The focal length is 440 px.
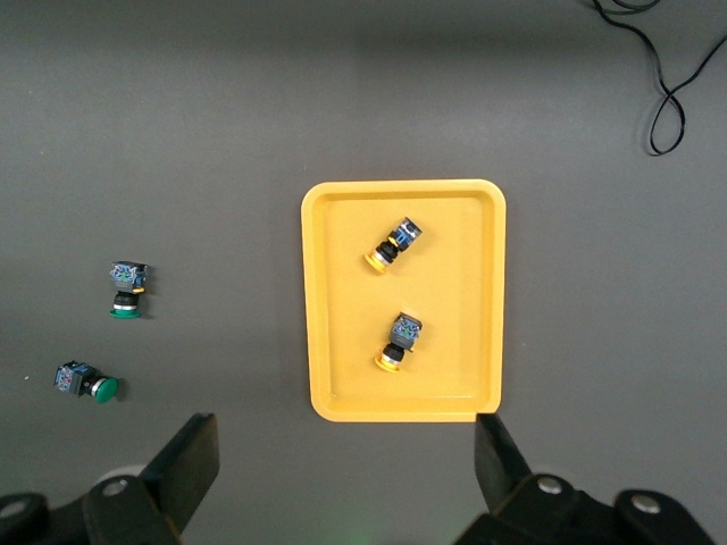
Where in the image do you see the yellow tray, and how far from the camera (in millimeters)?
[454,284], 610 millimeters

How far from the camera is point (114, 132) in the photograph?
606 mm

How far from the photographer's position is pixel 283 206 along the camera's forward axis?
0.61m

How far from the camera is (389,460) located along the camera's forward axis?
662 mm

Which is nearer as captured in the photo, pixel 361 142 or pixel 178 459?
pixel 178 459

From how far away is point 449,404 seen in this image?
24.70 inches

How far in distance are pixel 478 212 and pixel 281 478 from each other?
19.58 inches

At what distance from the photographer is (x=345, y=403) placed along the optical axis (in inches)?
25.06

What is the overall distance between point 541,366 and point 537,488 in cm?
56.7

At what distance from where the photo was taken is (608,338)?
613 millimetres

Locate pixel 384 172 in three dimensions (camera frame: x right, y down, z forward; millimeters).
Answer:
(24, -138, 594)

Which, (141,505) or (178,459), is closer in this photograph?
(141,505)

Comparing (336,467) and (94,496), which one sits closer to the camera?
(94,496)

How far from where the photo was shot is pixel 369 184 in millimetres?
569

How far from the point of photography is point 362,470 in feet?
2.19

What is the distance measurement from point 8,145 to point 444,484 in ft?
2.63

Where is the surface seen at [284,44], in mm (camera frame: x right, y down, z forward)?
(-108, -302, 575)

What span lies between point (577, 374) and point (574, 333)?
0.201 ft
